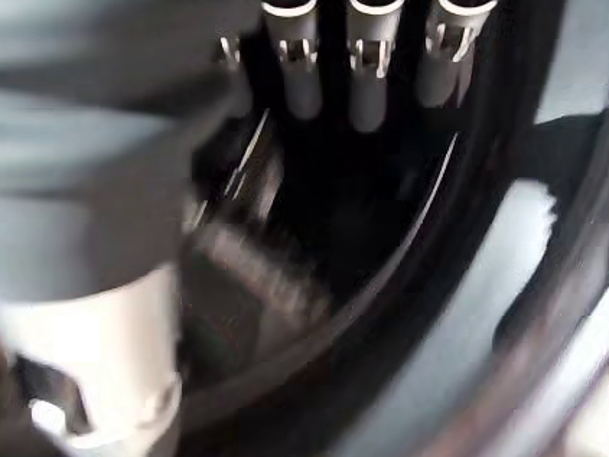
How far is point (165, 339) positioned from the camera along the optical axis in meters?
0.08

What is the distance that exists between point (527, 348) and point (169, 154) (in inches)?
6.74

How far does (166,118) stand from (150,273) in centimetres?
2.5

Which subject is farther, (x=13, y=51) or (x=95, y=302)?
(x=95, y=302)

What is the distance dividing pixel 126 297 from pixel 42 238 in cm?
1.5

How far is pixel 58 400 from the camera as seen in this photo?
74 mm

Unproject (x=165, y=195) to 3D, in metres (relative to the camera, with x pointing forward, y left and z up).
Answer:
(0.065, 0.020, 0.005)

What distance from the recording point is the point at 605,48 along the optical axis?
0.493ft

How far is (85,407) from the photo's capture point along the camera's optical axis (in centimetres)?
7.6

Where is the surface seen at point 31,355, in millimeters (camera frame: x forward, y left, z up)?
(70, 41, -19)

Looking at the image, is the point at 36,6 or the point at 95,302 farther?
the point at 95,302

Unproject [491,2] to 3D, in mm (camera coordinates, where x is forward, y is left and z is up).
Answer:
(109, -45, 55)

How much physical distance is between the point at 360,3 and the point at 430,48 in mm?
27

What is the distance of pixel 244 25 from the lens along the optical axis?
2.50 inches

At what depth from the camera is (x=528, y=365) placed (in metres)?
0.18

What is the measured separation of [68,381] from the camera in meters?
0.07

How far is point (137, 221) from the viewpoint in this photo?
64 millimetres

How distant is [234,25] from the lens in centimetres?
6.1
